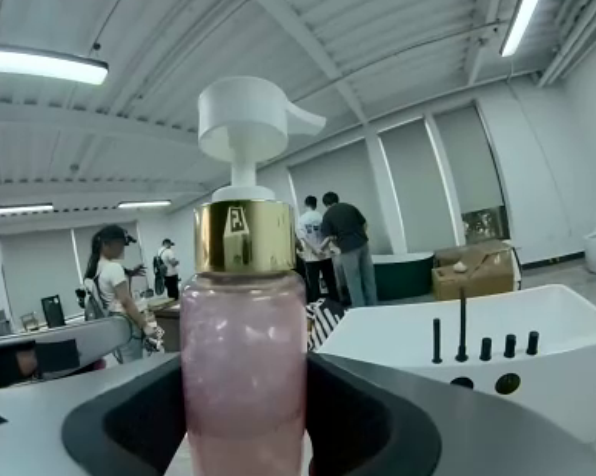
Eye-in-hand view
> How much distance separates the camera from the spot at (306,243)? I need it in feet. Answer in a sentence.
The spot at (306,243) appears at a camera distance of 9.9 feet.
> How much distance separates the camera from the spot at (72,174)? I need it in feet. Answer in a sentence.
The spot at (72,174) appears at a camera distance of 7.7 feet.
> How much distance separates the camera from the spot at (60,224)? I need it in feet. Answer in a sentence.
The spot at (60,224) appears at a camera distance of 11.1 feet.
